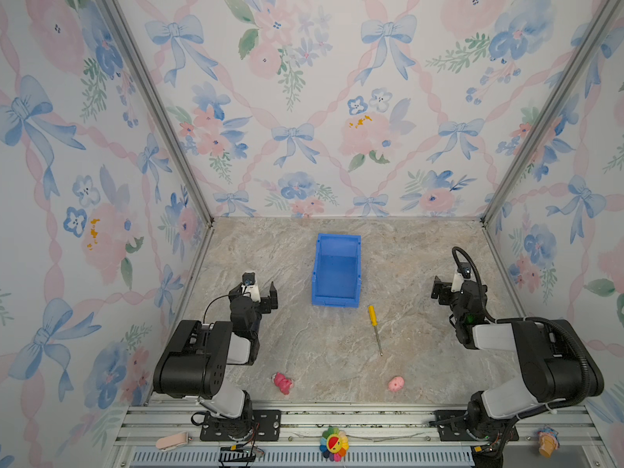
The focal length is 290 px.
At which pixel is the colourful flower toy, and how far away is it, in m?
(333, 436), 0.728 m
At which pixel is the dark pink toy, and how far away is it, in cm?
(285, 384), 79.0 cm
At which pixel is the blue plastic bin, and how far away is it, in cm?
(337, 270), 107.2 cm
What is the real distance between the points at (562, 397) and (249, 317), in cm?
63.2
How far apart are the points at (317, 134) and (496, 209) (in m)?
0.774
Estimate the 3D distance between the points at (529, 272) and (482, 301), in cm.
45.4
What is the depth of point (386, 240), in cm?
115.5
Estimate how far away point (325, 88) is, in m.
0.873
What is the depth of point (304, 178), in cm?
110.9
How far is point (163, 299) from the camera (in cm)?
94.9
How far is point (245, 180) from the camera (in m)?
1.116
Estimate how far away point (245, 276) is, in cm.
79.9
